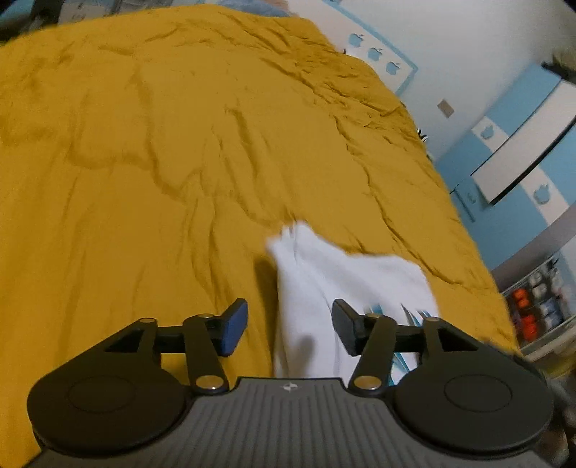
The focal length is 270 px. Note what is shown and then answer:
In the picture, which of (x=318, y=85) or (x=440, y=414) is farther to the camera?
(x=318, y=85)

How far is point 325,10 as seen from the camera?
1.349m

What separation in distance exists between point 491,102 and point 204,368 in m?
2.767

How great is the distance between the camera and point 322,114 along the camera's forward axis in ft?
2.350

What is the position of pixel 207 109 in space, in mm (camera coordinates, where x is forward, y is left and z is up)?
(380, 129, 207)

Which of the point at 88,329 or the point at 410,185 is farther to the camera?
the point at 410,185

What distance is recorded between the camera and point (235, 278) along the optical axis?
0.726 ft

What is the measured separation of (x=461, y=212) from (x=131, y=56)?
2270 millimetres

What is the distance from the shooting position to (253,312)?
0.690 feet

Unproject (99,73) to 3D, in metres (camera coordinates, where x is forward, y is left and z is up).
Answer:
(0.287, 0.300, 0.263)

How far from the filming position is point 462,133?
195.7cm

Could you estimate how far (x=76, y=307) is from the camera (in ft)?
0.423

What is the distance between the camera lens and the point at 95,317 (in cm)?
13.4

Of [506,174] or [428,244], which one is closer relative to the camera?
[428,244]

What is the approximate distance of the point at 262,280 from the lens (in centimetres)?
23.6

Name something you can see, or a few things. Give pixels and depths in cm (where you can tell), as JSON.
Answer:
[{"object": "mustard-yellow bed cover", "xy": [162, 162], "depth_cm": 25.6}, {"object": "small white garment", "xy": [324, 288]}]

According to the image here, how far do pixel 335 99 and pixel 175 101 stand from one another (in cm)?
78.7

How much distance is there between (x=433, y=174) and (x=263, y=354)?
4.156 ft
